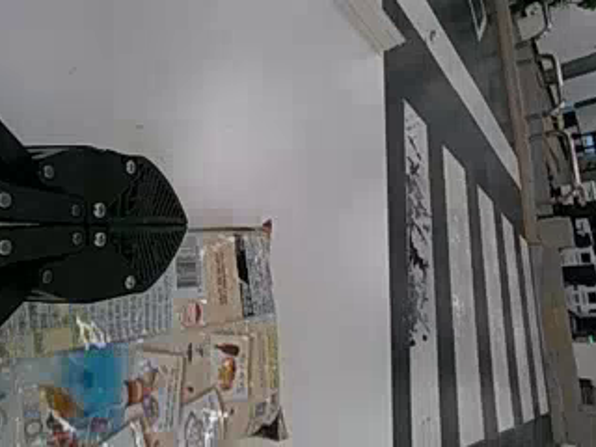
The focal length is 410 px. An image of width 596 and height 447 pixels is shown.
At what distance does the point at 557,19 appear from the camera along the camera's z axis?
10528mm

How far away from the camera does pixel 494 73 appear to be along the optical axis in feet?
18.89

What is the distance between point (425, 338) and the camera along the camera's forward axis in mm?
2457

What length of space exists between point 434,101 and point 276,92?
10.642ft

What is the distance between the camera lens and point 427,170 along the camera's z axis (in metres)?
2.94

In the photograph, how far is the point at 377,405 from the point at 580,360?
328.59 inches

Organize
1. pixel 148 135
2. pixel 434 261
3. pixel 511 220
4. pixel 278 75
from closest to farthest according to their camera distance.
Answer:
pixel 148 135 → pixel 278 75 → pixel 434 261 → pixel 511 220

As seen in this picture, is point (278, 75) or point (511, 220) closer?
point (278, 75)

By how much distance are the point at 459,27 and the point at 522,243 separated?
2909 millimetres

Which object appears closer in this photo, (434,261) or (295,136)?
(295,136)

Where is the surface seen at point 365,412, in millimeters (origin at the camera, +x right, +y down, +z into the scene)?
(78, 218, 464)

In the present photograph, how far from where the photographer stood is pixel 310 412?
0.39 meters

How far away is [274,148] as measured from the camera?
16.41 inches

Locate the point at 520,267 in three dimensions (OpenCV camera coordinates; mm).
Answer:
(2819, 555, 5048)

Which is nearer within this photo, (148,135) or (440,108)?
(148,135)

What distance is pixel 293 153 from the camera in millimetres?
440

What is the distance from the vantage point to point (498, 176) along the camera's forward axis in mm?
4828

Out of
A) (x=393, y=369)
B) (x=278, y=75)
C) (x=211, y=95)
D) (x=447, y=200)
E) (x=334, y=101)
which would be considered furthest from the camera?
(x=447, y=200)

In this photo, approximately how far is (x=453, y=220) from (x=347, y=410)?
3.04 metres

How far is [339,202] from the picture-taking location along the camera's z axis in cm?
49.5

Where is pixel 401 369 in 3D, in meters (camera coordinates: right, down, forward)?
(0.552, 0.782, 2.148)

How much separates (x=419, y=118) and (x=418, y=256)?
1.10 meters

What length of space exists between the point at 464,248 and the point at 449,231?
0.36m
